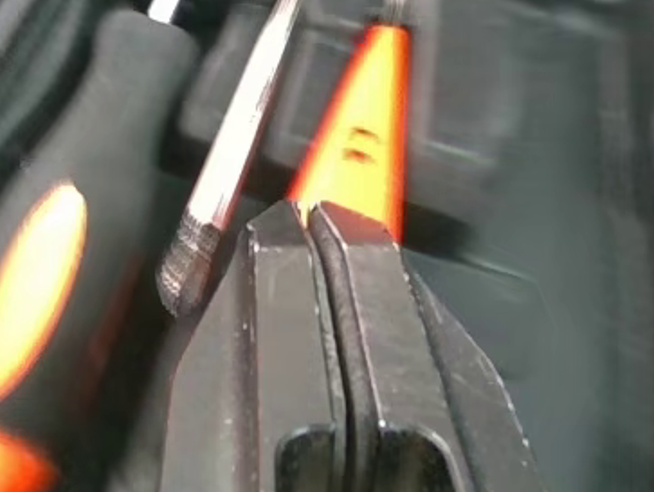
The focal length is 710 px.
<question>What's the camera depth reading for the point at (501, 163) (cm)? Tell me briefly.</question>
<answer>The point at (501, 163) sits about 12.9 centimeters away.</answer>
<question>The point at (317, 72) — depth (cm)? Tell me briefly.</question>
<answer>Roughly 13.0 centimeters from the viewpoint.</answer>
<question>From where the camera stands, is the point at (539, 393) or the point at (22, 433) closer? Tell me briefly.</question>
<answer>The point at (22, 433).</answer>
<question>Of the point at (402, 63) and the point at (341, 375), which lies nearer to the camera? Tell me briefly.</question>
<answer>The point at (341, 375) is in front.</answer>
